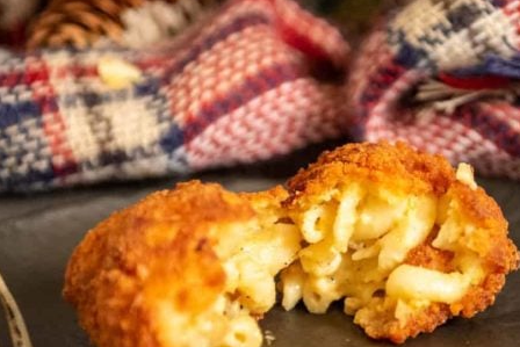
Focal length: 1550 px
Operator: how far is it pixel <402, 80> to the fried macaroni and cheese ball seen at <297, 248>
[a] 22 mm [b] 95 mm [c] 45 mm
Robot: b
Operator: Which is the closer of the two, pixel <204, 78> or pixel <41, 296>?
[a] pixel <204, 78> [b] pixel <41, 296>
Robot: b
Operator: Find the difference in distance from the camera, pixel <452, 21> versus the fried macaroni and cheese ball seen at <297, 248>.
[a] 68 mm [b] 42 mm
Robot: a
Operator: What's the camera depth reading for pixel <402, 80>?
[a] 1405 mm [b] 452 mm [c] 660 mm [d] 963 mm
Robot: b
